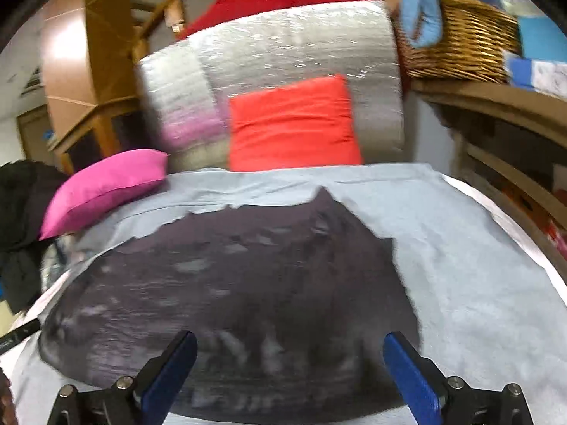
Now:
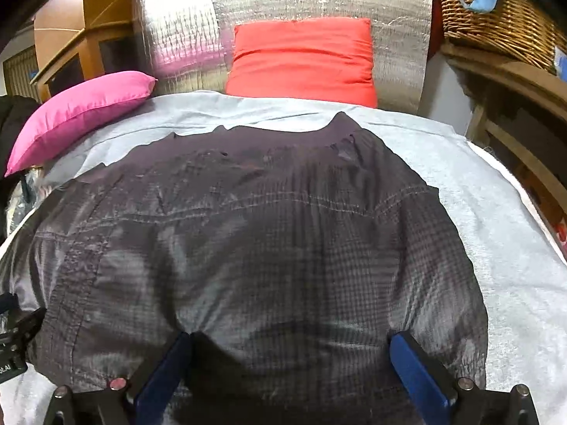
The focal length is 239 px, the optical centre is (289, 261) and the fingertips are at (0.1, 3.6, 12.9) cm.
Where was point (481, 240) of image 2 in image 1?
[438, 269]
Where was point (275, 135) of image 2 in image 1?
[273, 211]
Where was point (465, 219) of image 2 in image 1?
[424, 255]
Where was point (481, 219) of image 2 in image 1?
[441, 250]
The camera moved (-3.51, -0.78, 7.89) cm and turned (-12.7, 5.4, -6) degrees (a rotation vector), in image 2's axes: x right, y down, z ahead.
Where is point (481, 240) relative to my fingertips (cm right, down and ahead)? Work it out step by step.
In image 1: (438, 269)
Lens distortion: too large to triangulate
Estimated depth ≈ 17.7 cm
Right of the camera ≈ 18.8 cm
Down from the camera ≈ -2.1 cm
From the fingertips = (right, down, depth) − fingertips = (18.8, -2.1, 17.7) − (0.1, 3.6, 12.9) = (18.7, -5.7, 4.8) cm
Is that point where the fingertips would close? no
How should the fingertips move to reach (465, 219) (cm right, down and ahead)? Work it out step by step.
In image 1: (424, 255)
Lens distortion: too large to triangulate
Estimated depth ≈ 19.4 cm
Right of the camera ≈ 18.2 cm
Down from the camera ≈ -4.3 cm
From the fingertips = (right, down, depth) − fingertips = (18.2, -4.3, 19.4) − (0.1, 3.6, 12.9) = (18.1, -7.9, 6.5) cm
Is that point where the fingertips would close? no
